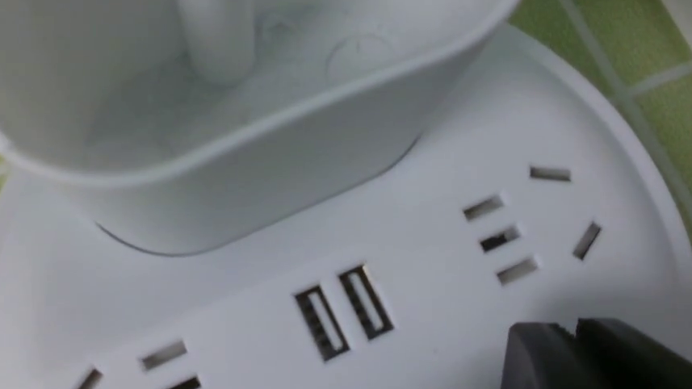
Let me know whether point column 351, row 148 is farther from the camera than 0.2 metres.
no
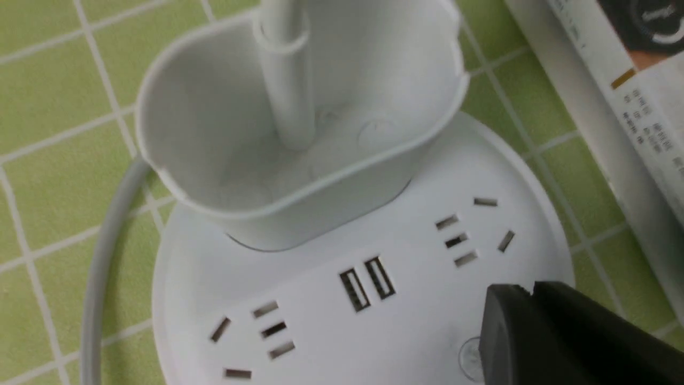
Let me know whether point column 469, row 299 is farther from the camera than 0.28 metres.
no
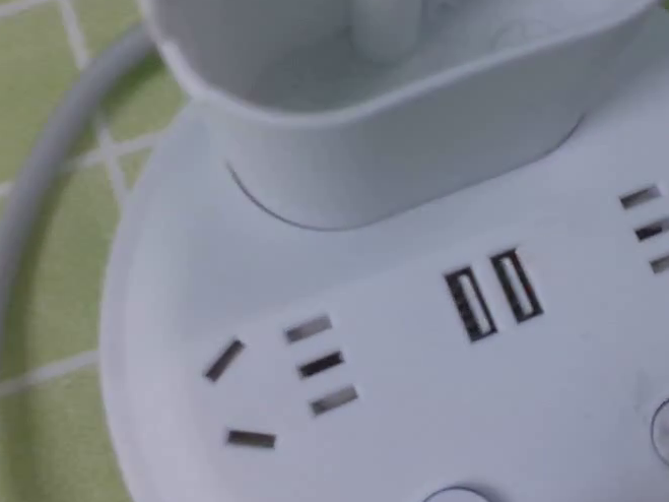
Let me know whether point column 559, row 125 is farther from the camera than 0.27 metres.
no
